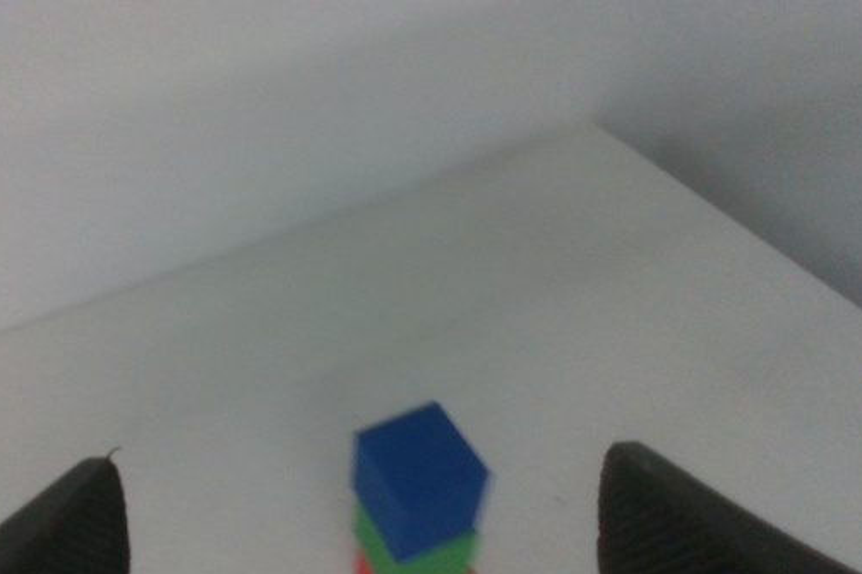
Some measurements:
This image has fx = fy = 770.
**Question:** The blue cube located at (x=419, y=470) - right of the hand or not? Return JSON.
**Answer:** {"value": true}

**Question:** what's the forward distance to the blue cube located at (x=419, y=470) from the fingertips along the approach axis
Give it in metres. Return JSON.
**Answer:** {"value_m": 0.229}

